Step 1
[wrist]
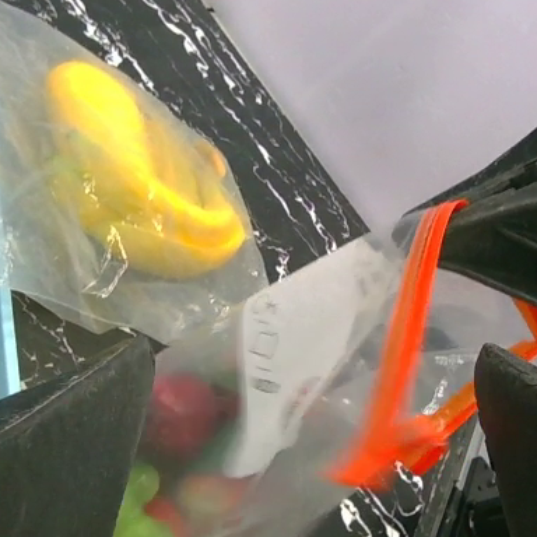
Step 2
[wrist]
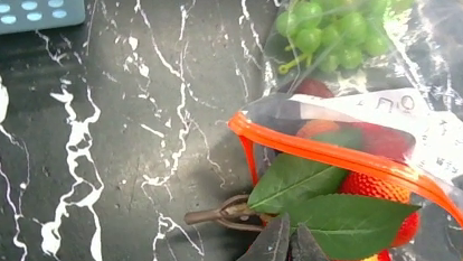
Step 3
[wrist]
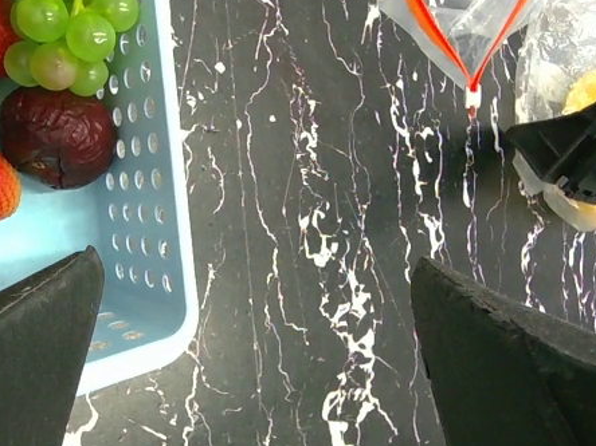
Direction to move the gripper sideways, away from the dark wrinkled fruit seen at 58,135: right.
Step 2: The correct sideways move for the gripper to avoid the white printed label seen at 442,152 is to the left.
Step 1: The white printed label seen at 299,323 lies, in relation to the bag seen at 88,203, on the right side of it in the image.
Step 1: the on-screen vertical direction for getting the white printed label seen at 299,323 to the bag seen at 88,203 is up
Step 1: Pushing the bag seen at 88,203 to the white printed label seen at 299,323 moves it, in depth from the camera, closer
